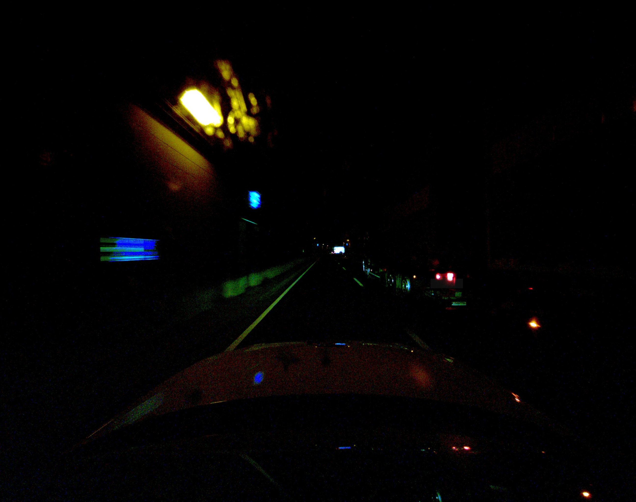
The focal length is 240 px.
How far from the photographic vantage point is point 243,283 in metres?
7.85

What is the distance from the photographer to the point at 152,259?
3744 millimetres

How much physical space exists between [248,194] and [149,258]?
17.2 ft

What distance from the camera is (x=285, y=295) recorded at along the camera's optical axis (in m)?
8.22

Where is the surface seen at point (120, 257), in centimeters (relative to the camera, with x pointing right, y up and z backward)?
(-267, -10, -314)

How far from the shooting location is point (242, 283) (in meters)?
7.78

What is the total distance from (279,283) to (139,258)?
675 cm

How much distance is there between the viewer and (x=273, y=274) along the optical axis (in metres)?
12.2

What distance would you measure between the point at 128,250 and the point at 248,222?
530 centimetres

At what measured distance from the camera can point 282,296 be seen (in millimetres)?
8068

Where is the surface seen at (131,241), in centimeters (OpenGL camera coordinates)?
(-268, 11, -335)

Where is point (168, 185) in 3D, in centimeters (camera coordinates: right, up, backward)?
(-269, 110, -415)

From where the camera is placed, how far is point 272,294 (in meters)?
8.23

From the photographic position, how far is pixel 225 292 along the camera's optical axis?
6.41 m

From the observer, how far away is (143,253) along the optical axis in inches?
141
